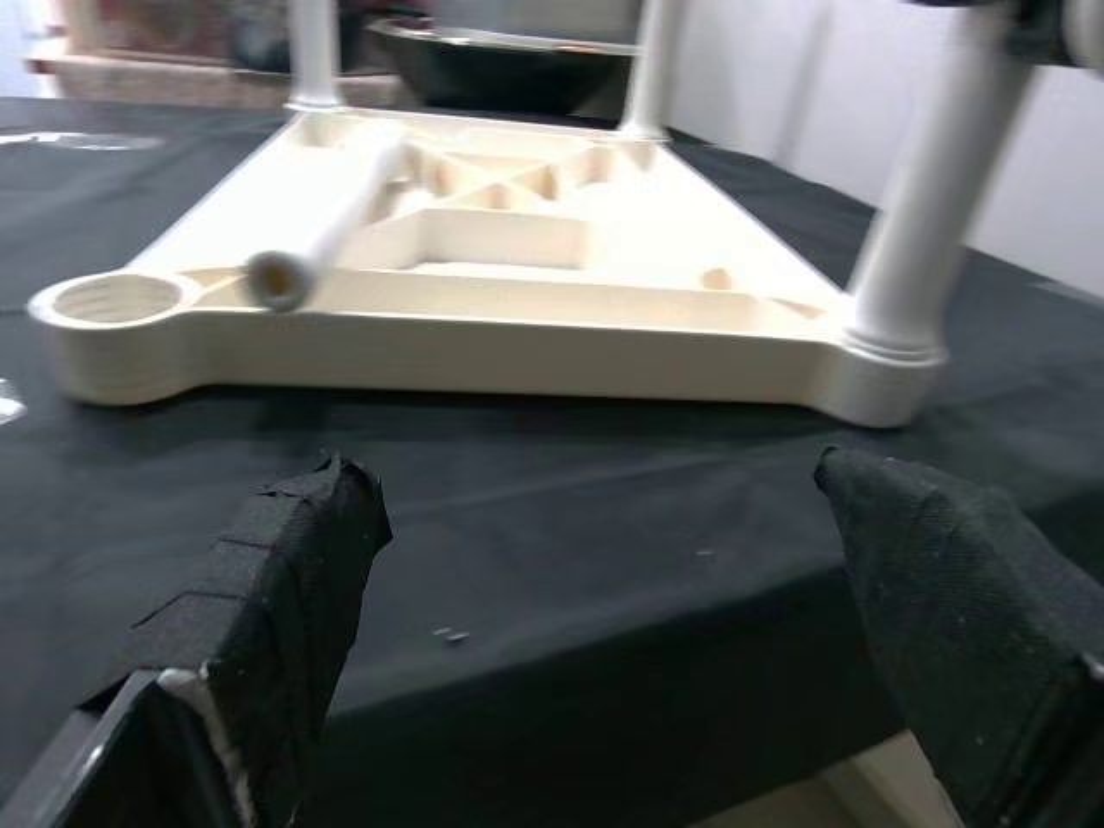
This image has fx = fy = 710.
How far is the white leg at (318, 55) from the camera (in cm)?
60.0
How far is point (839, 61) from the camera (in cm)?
76.2
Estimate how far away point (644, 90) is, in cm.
67.4
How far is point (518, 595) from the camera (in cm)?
19.4
